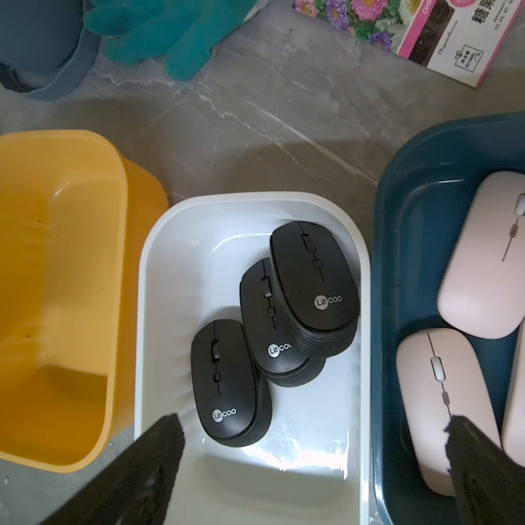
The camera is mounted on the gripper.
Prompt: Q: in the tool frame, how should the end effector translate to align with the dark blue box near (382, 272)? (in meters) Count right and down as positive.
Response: [0.048, -0.002]

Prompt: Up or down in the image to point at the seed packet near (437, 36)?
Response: up

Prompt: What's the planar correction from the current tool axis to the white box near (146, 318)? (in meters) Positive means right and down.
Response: [-0.114, 0.040]

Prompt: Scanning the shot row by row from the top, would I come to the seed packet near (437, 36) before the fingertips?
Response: yes

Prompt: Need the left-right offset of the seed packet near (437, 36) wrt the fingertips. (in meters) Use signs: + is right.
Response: 0.106

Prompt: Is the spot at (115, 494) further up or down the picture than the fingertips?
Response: down

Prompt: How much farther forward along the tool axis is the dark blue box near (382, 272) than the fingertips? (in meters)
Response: 0.098

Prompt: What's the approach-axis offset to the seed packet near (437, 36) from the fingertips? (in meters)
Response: 0.228

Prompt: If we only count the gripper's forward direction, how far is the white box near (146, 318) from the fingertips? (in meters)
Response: 0.110

